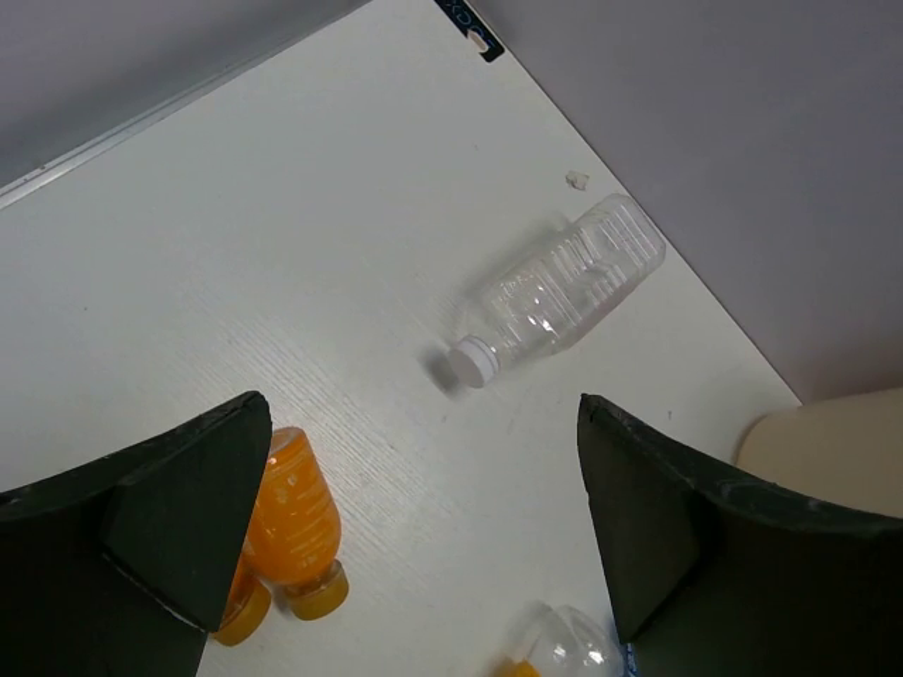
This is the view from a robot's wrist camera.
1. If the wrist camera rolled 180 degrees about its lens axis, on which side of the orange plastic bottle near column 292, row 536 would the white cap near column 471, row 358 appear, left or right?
Left.
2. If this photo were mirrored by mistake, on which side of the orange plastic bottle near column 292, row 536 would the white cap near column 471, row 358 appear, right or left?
Left.
